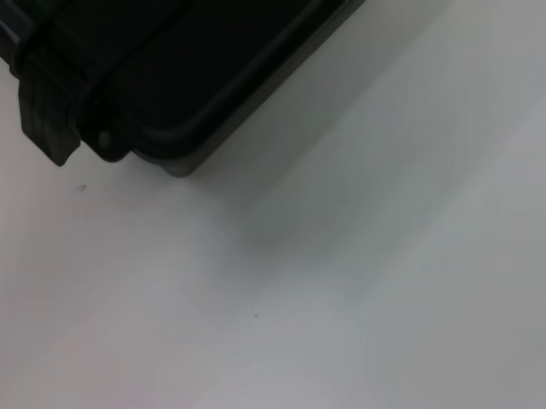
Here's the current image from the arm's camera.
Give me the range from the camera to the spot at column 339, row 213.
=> ~0.318 m.
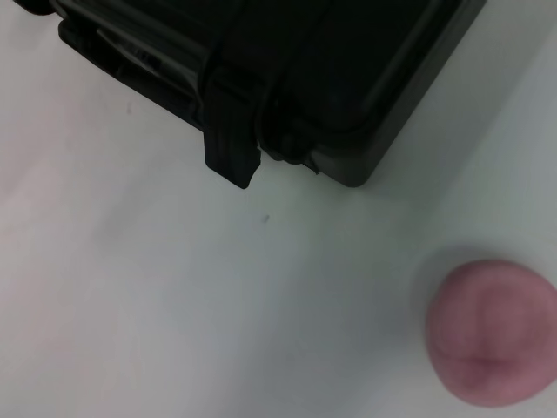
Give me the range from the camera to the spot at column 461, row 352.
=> ~0.261 m.
